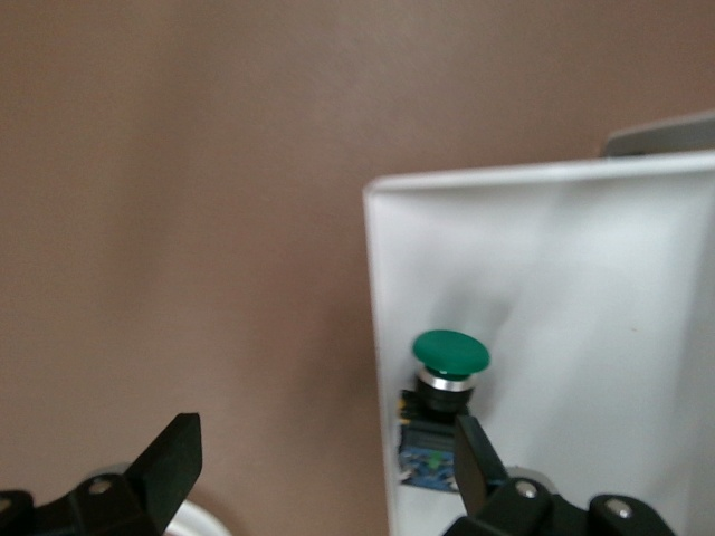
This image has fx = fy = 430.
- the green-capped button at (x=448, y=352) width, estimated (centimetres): 3.5
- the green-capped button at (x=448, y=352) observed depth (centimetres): 20.4
